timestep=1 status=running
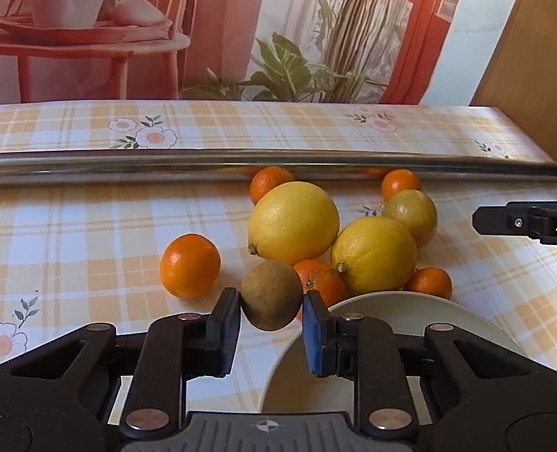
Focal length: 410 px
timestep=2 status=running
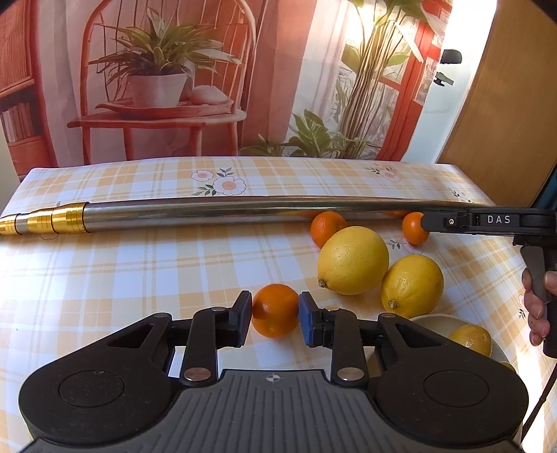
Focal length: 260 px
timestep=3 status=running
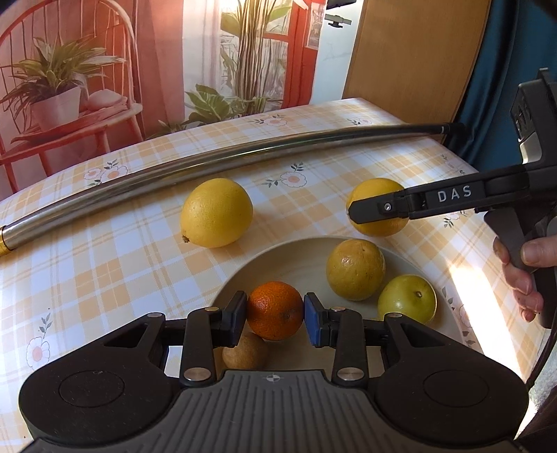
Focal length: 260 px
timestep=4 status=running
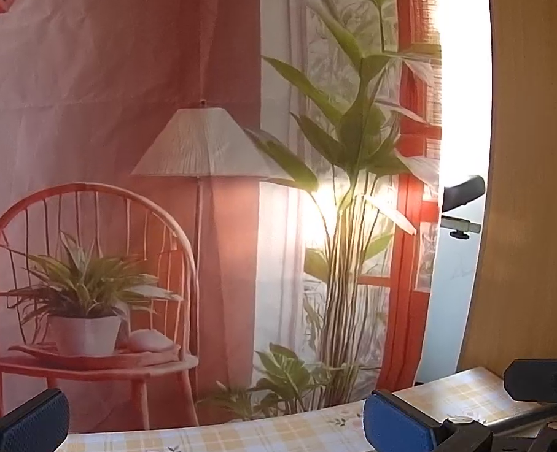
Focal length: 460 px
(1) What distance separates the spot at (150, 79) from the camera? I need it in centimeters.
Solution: 74.6 cm
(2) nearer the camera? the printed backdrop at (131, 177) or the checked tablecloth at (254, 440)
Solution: the checked tablecloth
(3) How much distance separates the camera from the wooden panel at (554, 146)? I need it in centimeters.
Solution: 69.0 cm
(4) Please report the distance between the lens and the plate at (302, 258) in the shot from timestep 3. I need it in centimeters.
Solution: 20.6 cm
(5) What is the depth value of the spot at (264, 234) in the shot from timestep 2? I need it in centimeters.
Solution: 25.2 cm
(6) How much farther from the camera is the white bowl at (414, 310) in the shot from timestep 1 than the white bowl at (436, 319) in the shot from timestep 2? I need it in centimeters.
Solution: 7.9 cm
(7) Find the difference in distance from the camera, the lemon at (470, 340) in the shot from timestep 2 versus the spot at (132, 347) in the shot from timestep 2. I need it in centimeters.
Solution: 7.5 cm
